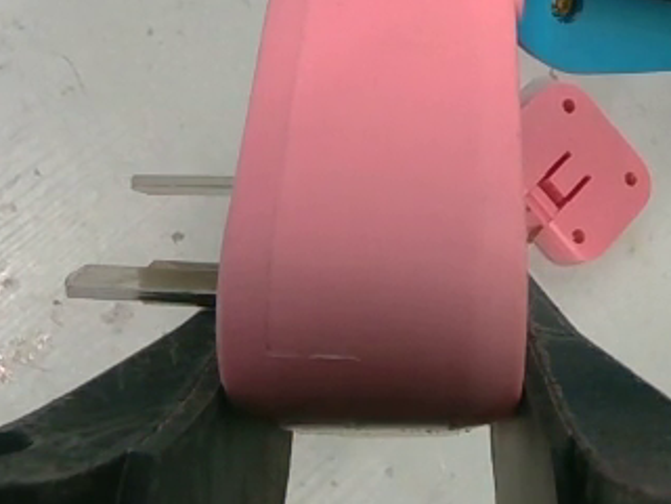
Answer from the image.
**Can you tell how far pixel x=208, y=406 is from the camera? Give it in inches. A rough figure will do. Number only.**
4

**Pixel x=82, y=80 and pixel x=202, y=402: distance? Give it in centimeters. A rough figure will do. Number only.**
26

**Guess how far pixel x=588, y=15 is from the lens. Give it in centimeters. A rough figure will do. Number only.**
15

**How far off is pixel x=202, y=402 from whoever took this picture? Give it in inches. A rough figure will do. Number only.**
4

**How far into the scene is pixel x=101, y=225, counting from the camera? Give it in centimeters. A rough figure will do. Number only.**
32

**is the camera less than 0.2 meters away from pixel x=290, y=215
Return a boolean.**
true

